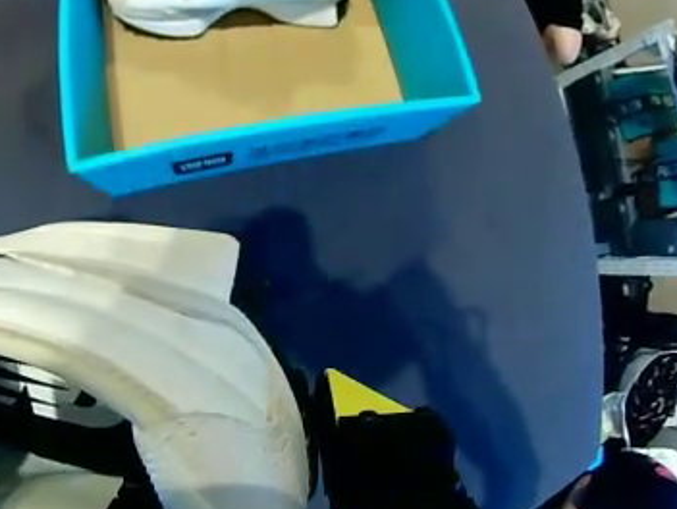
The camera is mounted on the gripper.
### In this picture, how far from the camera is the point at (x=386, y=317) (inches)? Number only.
18.9

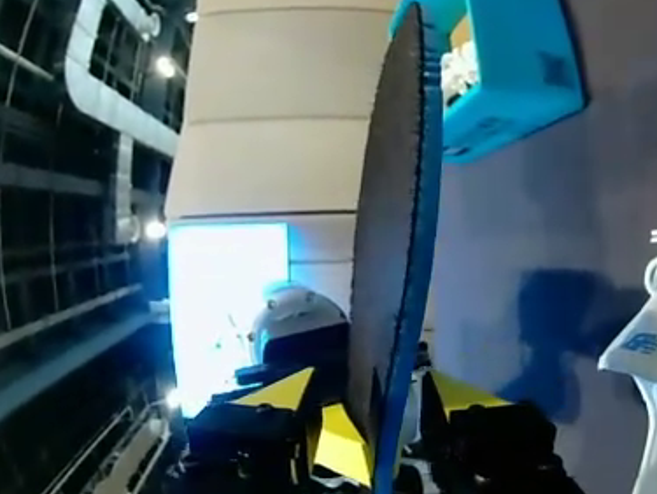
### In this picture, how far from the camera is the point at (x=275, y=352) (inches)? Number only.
9.1

